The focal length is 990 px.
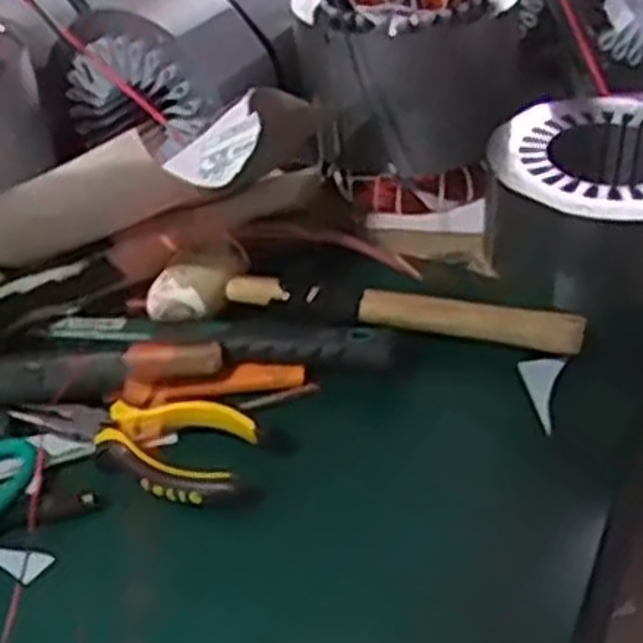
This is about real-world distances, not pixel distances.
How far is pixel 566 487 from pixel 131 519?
0.752 feet

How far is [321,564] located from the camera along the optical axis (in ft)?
1.688

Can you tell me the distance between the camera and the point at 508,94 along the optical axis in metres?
0.758

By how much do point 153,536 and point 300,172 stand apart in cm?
33.3

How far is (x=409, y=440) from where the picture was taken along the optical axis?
54.9 cm

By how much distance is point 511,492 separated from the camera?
53.5cm

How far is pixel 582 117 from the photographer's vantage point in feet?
2.228

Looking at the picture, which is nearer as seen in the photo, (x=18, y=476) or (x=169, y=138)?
(x=18, y=476)

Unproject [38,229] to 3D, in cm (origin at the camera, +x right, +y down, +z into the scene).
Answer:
(-16.3, -5.3, 57.9)

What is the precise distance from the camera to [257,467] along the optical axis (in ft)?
1.742

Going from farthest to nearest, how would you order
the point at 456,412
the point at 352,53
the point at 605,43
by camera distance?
1. the point at 605,43
2. the point at 352,53
3. the point at 456,412

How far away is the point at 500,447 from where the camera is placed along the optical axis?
0.547 metres

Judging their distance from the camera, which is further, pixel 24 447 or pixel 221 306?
pixel 221 306

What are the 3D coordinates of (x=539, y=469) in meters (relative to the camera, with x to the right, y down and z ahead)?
(0.119, 0.081, 0.538)

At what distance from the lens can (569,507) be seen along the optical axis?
0.518 meters

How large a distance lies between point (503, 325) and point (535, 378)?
1.42 inches

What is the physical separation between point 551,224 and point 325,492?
0.222 m

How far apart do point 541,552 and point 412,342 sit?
14.1cm

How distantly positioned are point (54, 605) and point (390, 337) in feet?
0.756

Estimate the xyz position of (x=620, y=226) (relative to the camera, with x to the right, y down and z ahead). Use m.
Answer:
(0.176, -0.056, 0.582)

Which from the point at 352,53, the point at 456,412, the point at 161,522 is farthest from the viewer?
the point at 352,53

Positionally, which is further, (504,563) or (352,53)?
(352,53)

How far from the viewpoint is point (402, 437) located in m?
0.550
